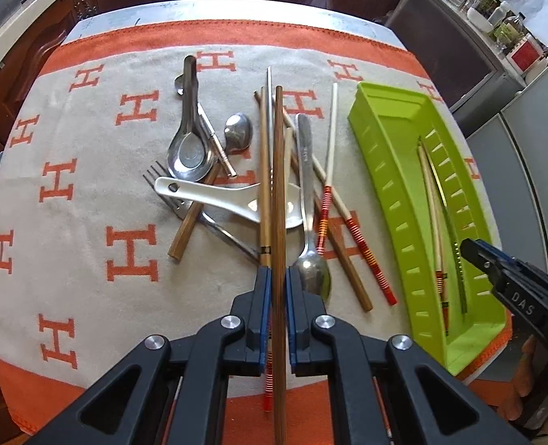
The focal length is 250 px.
So how far away from us is the white ceramic spoon at (221, 198) in this picture? Use millimetres. No need to be exact. 184 mm
Distance to the surface at (349, 67) exceeds distance to the orange-and-cream towel at (83, 202) by how much? Use millimetres. No need to be exact. 116 mm
From this vantage point, how far off is the surface at (371, 29)? Use millimetres. No need to be exact. 364 mm
